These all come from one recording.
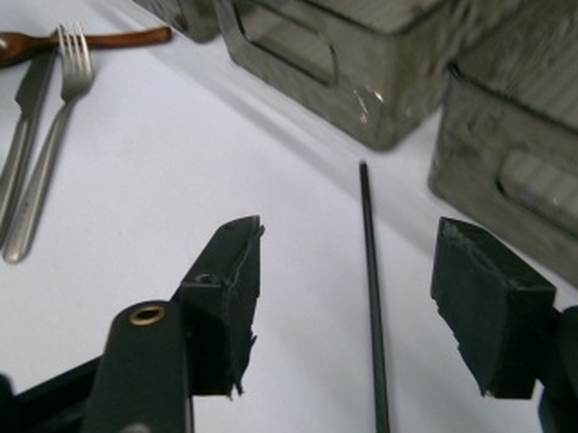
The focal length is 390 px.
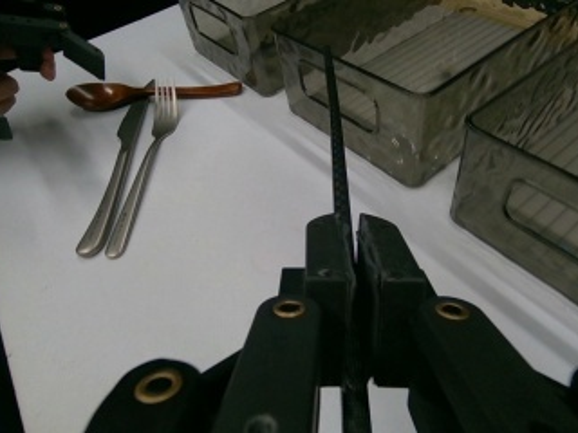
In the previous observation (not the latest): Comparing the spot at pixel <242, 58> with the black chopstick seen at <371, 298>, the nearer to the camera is the black chopstick seen at <371, 298>.
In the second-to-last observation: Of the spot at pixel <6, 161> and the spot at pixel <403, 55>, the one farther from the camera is the spot at pixel <6, 161>.
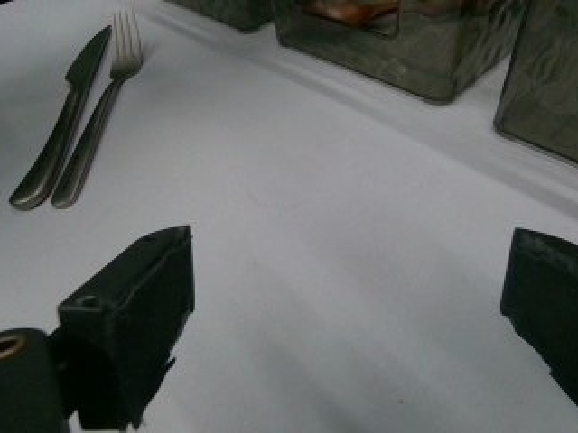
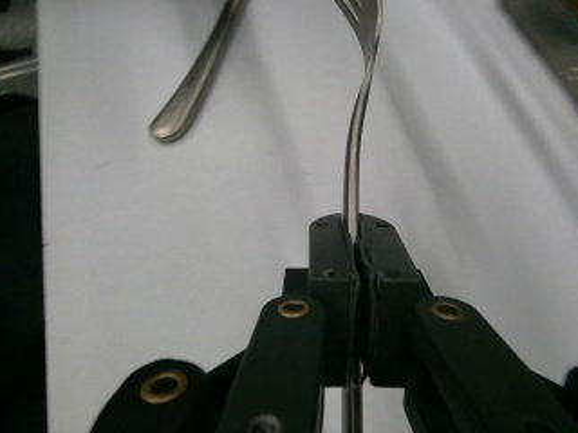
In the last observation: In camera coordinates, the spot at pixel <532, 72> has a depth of 0.194 m.
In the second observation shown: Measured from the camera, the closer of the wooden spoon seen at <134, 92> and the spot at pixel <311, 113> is the spot at pixel <311, 113>.
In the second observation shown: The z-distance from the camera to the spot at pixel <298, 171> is 0.303 m.
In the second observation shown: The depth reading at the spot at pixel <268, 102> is 0.373 m.
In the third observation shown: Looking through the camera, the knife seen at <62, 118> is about 0.267 m away.
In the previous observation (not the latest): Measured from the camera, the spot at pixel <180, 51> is 0.318 m away.
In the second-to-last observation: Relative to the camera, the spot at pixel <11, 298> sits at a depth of 0.178 m.
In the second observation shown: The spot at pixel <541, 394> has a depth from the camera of 0.048 m.
